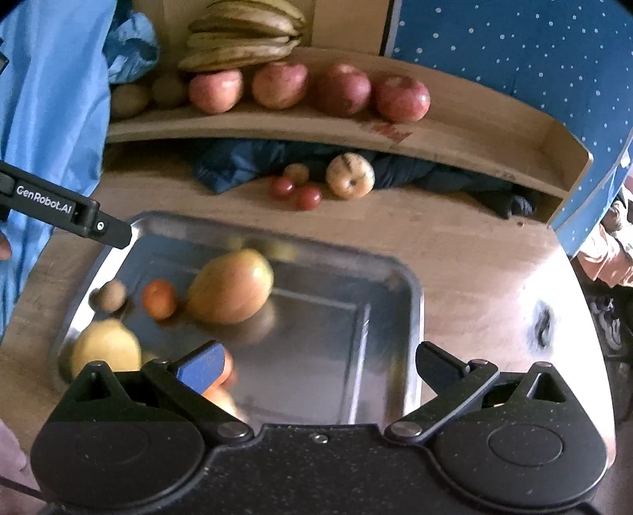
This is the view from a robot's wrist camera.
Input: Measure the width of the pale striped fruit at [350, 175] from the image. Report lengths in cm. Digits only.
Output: 5.3
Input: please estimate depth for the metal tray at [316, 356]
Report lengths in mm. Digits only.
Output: 225
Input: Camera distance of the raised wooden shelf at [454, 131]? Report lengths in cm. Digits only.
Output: 33.1
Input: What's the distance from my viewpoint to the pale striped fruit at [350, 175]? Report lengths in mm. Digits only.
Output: 298
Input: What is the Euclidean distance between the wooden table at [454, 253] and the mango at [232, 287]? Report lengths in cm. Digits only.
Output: 23.0
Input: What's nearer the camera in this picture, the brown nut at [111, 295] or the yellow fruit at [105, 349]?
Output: yellow fruit
